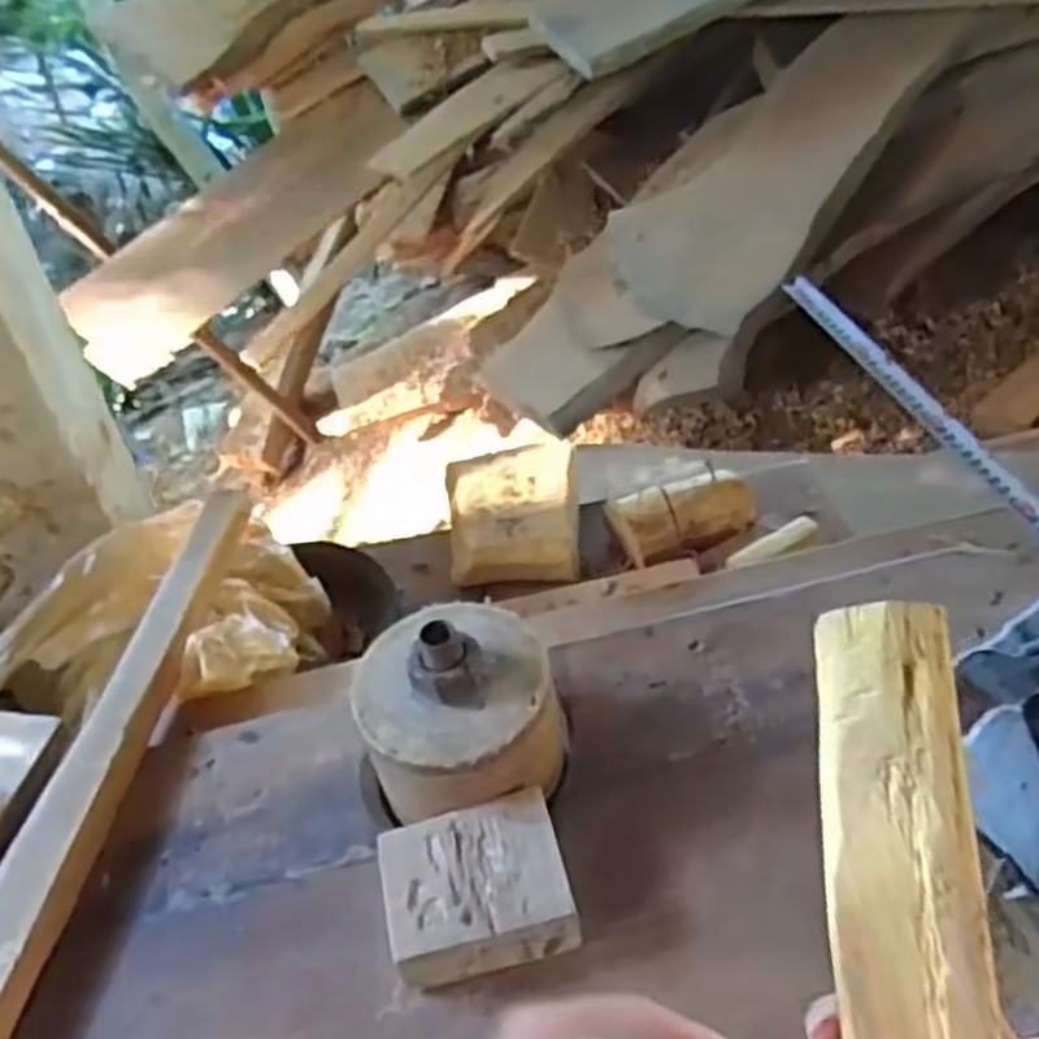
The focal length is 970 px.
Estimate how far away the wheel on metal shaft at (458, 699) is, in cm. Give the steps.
Edges: (435, 604), (474, 805)
True span ≈ 10.5 cm
Span in pixels = sqrt((474 - 435)^2 + (805 - 604)^2) = 205 px
Depth = focal length * true span / span in pixels = 970 * 10.5 / 205 = 49.7 cm
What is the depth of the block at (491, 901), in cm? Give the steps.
Edges: (385, 919), (564, 866)
True span ≈ 8.9 cm
Span in pixels = sqrt((564 - 385)^2 + (919 - 866)^2) = 187 px
Depth = focal length * true span / span in pixels = 970 * 8.9 / 187 = 46.2 cm
